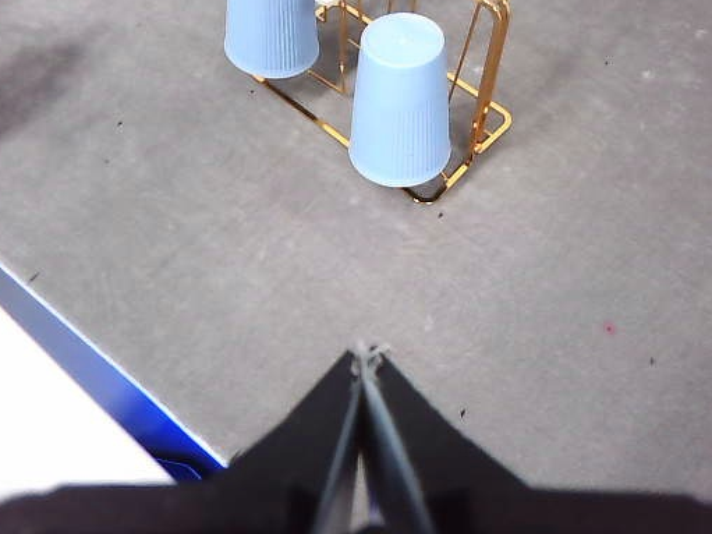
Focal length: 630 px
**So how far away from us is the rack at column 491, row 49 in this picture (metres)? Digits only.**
0.426

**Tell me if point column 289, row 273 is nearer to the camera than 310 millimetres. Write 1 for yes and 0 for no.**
0

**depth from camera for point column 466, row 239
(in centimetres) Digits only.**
51.0

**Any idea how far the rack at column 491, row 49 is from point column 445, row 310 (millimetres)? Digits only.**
194

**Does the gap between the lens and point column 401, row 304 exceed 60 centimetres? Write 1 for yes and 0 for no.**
0

